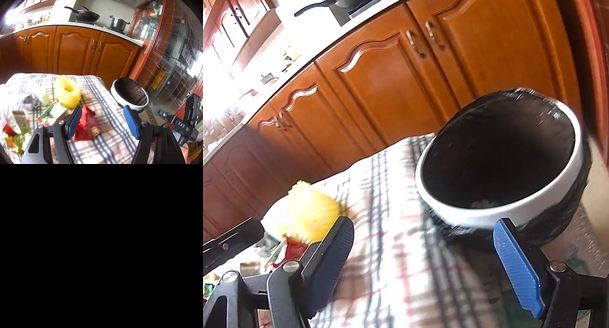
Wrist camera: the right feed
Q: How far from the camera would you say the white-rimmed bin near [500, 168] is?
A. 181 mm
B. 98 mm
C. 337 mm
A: C
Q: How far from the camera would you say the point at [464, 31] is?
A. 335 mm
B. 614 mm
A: B
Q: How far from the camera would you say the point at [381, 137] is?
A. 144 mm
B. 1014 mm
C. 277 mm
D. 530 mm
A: B
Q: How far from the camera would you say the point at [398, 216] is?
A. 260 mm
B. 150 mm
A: A
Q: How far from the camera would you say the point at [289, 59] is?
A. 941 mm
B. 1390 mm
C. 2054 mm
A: B
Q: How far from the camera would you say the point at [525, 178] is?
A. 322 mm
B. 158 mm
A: A
